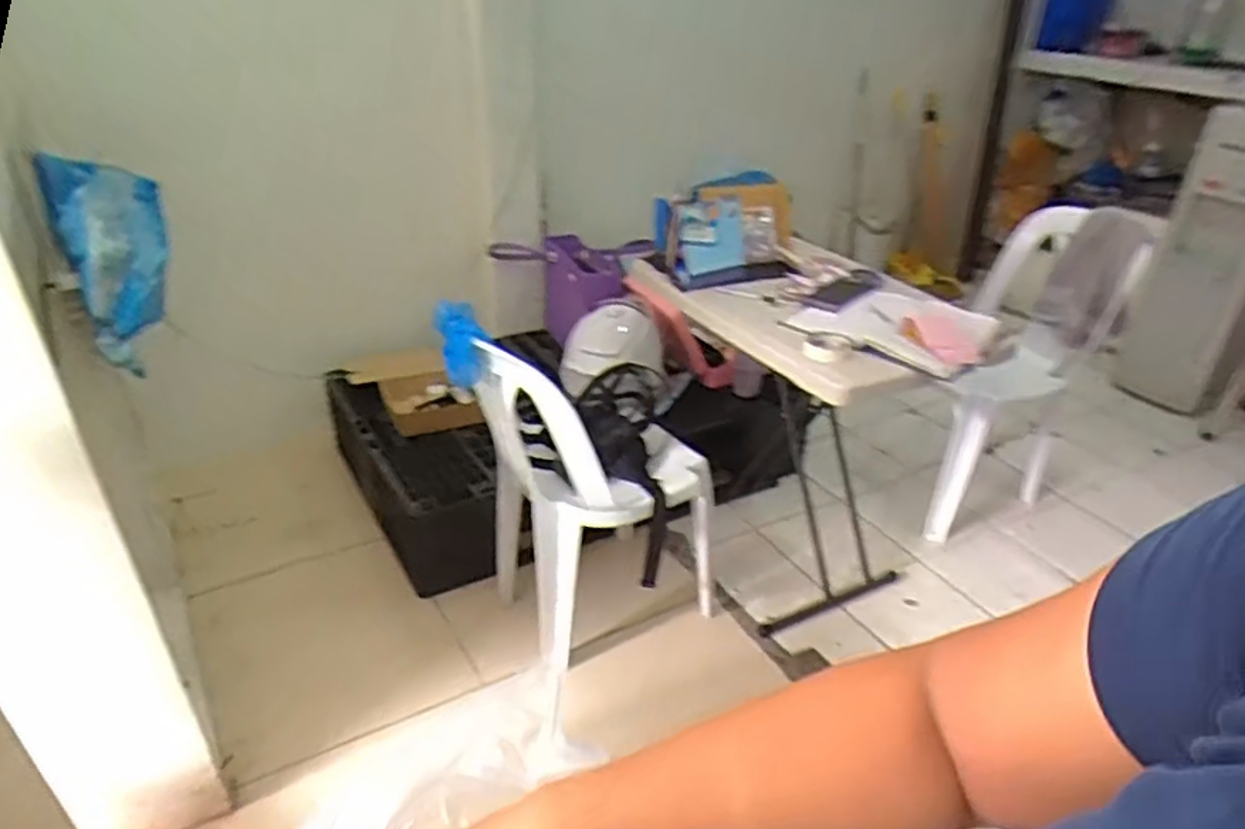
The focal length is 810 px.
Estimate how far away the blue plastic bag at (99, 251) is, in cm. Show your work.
Edges: (89, 161), (143, 377)
Physical size ≈ 39.7 cm
Size in the image = √((143 - 89)² + (377 - 161)²) = 223 px
Distance from the camera = focal length × physical size / size in the image = 810 × 39.7 / 223 = 144.2 cm
